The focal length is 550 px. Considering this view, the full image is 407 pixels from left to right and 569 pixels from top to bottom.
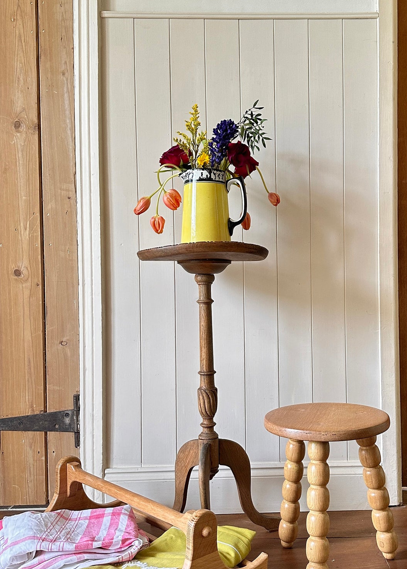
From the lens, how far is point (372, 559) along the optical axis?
1.28 metres

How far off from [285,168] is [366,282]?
0.42 meters

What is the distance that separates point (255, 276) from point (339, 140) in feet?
1.57

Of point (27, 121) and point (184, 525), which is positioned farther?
point (27, 121)

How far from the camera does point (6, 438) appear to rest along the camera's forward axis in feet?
5.54

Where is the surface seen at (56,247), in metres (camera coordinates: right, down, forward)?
(-0.44, -0.11, 1.69)

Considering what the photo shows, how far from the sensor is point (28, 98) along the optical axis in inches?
66.4

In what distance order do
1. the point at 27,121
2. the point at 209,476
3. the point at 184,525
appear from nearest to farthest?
the point at 184,525 < the point at 209,476 < the point at 27,121

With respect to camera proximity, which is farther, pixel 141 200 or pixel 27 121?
pixel 27 121

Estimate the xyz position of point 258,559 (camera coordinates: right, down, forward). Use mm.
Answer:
(114, 572, 1125)

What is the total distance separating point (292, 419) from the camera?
4.02 feet

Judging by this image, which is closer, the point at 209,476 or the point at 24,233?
the point at 209,476

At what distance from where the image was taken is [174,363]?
1.64 meters

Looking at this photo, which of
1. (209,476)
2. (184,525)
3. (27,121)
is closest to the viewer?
(184,525)

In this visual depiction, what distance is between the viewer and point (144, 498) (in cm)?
112

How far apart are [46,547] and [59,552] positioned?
28mm

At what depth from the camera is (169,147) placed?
164cm

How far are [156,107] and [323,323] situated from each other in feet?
2.65

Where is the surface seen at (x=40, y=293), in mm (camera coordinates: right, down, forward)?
(-491, 29, 1689)

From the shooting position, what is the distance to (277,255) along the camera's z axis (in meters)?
1.63

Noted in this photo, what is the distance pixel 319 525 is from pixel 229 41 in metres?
1.33

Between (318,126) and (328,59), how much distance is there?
0.65 feet

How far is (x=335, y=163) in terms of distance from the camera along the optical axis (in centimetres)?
164
